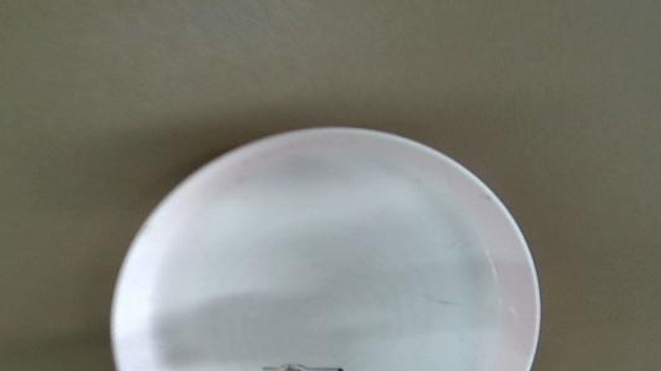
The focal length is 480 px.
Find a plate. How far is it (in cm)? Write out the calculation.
Pixel: (345, 248)
Opposite edges: (147, 220), (535, 342)
Size in pixels = √((535 - 147)² + (342 - 220)²) = 407 px
Physical size ≈ 17.1 cm
Distance from the camera = focal length × physical size / size in pixels = 480 × 17.1 / 407 = 20.2 cm
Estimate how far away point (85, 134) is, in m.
0.195
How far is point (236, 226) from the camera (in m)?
0.203
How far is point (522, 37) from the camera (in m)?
0.186
